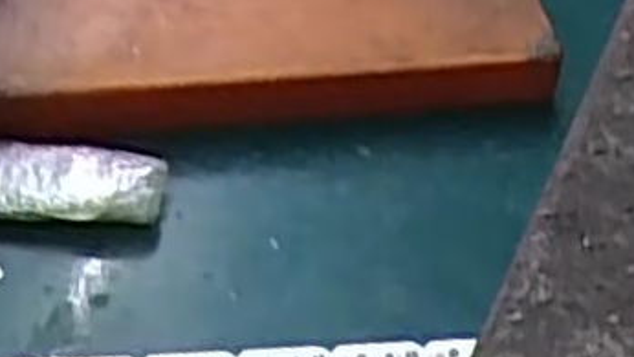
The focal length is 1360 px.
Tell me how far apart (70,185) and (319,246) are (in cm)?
5.7

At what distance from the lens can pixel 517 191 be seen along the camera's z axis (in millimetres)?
321

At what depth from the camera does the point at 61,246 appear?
0.979 feet

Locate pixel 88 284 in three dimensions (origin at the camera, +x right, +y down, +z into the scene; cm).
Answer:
(-4.9, 2.3, 29.1)

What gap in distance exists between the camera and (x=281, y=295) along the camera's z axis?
0.29 m

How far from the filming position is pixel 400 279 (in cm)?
30.2

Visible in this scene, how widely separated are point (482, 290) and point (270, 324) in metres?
0.05

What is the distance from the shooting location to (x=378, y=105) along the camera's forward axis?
1.089ft

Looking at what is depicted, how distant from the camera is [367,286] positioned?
298mm

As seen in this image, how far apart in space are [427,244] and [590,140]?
1.70 inches

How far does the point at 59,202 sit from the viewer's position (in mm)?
297

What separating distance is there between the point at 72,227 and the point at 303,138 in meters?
0.06

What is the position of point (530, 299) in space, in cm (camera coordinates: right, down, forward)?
(4.2, 2.4, 26.6)

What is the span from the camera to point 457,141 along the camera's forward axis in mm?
331

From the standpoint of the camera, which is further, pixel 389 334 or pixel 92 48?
pixel 92 48

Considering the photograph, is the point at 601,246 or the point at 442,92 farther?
the point at 442,92

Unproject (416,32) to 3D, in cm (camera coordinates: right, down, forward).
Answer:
(2.4, -3.6, 33.1)

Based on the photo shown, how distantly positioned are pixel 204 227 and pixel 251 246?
0.01 meters

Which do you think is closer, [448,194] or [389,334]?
[389,334]

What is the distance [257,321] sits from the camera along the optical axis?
28.7 cm

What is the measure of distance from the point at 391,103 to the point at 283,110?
0.03m
